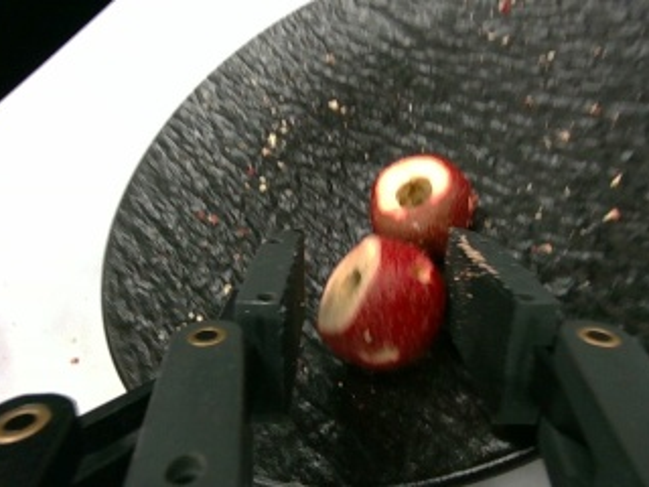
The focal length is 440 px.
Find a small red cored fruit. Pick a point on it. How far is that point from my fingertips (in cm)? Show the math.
Where the fingertips would meet: at (376, 268), depth ≈ 11.2 cm
Small red cored fruit: at (382, 303), depth ≈ 8.5 cm
Forward = object depth - fingertip depth = 8.5 - 11.2 = -2.7 cm
Right of the fingertips ≈ -0.1 cm
Down from the fingertips ≈ 0.5 cm
Total distance = sqrt(forward^2 + right^2 + down^2) = sqrt((-2.7)^2 + (-0.1)^2 + 0.5^2) = 2.7 cm
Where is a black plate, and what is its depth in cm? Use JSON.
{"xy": [591, 102], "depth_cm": 12.6}
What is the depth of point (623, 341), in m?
0.064
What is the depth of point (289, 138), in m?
0.182
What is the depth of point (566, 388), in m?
0.060
